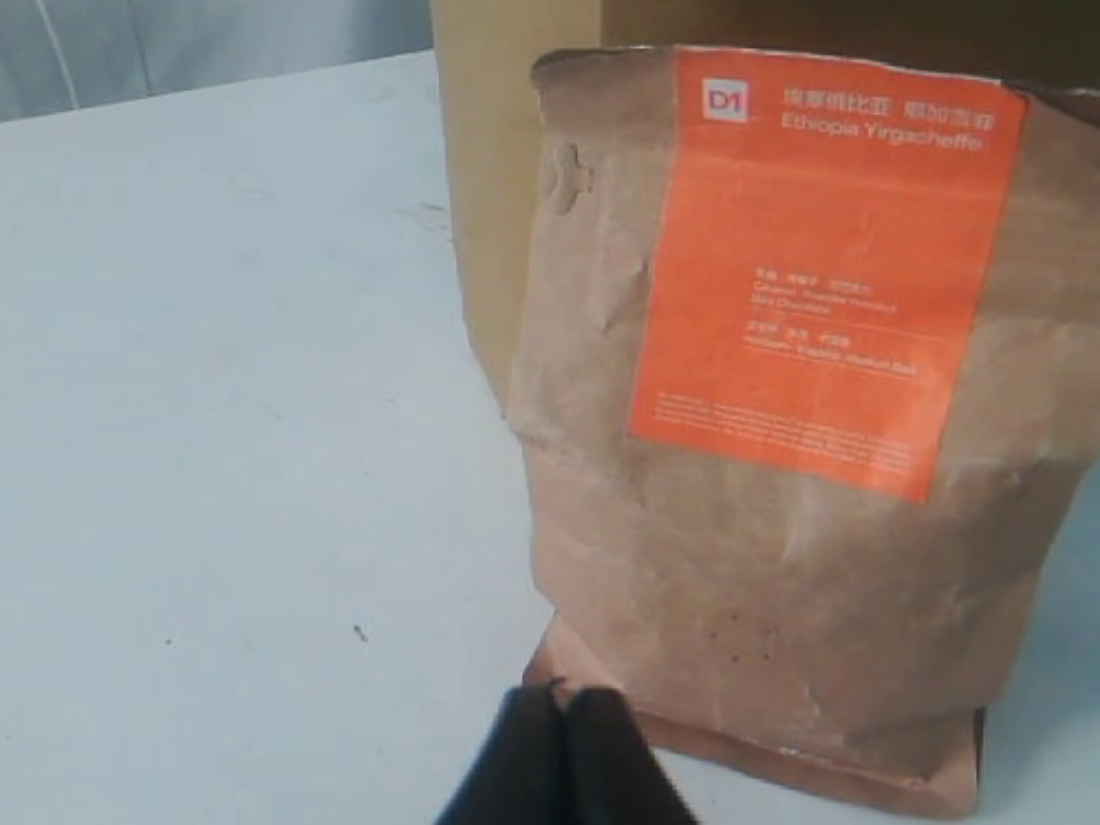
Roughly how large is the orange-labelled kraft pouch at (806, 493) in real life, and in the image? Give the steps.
Physical size ~ 18.1 cm
Edge pixels: (768, 775), (865, 63)
Apparent size = sqrt((865 - 768)**2 + (775 - 63)**2) = 719 px
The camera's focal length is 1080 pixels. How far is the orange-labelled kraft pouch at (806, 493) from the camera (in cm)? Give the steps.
Depth = focal length * physical size / apparent size = 1080 * 18.1 / 719 = 27.2 cm
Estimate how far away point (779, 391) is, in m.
0.251
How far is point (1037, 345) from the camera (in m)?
0.232
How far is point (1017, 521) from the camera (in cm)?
24.0
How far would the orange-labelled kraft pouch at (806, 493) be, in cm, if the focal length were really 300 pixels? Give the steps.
Depth = focal length * physical size / apparent size = 300 * 18.1 / 719 = 7.6 cm
